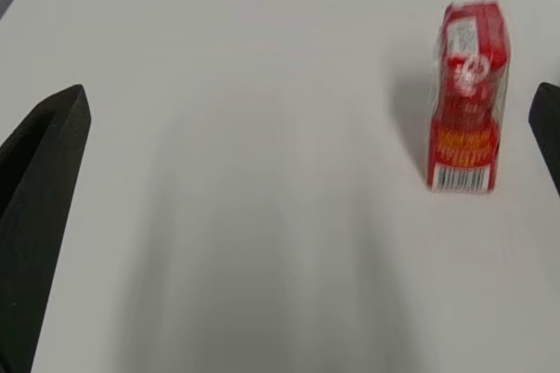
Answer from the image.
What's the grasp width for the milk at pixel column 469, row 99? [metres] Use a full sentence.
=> The real width of the milk at pixel column 469, row 99 is roughly 0.031 metres.
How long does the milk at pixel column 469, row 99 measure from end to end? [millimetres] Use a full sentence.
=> The length of the milk at pixel column 469, row 99 is about 96 millimetres.
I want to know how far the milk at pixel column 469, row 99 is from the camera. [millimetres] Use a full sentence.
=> The depth of the milk at pixel column 469, row 99 is 270 millimetres.
